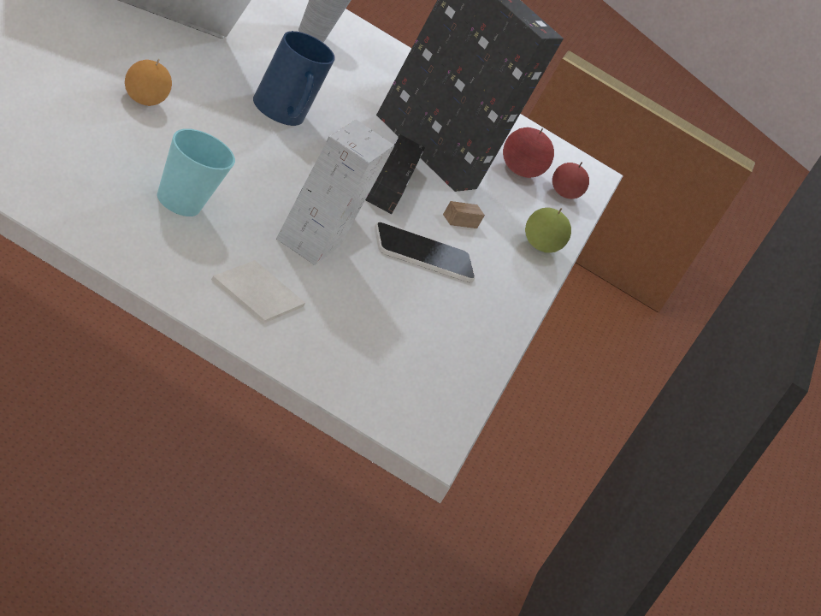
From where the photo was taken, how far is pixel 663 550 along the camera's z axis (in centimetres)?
238.4

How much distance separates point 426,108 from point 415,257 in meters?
0.352

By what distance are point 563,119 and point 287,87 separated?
1.897 metres

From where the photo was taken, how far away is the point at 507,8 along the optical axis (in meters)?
2.914

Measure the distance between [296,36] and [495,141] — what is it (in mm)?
345

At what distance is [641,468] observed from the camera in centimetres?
310.2

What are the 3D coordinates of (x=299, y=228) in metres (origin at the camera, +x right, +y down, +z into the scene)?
(-0.150, -0.109, 2.644)

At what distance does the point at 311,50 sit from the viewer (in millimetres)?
2960

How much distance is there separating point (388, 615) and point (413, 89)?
0.974 metres

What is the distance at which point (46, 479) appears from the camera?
3.322m

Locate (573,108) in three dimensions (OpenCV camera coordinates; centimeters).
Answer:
(39.3, -48.2, 469.7)

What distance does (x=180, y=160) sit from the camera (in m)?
2.552

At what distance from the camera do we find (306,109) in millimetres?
2947

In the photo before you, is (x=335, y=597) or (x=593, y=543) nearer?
(x=593, y=543)

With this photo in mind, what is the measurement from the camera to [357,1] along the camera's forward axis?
553.2cm

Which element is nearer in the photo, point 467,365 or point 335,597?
point 467,365

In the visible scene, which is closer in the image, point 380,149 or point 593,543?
point 380,149

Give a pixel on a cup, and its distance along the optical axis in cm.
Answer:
(193, 171), 255.2 cm
